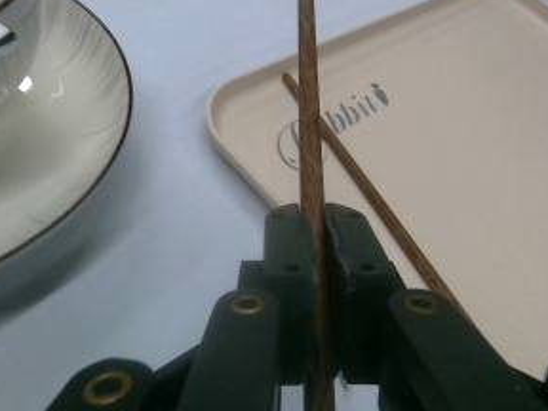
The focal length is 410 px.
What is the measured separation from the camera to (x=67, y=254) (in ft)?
0.545

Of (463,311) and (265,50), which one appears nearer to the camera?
(463,311)

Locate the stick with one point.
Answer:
(309, 118)

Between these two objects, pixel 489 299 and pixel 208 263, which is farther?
pixel 489 299

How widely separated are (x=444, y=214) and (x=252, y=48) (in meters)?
0.156

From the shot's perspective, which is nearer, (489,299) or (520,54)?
(489,299)

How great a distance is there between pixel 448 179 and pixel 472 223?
30 millimetres

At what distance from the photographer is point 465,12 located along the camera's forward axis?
1.197 feet

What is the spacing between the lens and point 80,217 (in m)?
0.176

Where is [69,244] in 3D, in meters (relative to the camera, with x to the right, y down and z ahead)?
(-0.084, 0.016, 0.168)

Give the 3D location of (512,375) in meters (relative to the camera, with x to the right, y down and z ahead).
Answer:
(0.032, 0.023, 0.054)

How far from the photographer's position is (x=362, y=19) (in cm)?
31.9

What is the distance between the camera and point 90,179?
15.9 cm

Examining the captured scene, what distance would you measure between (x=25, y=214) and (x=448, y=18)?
0.350m

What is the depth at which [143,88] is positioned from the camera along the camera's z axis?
0.738ft

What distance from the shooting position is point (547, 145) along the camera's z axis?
0.958ft

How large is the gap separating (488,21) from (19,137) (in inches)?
14.89

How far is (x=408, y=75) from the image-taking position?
0.292m
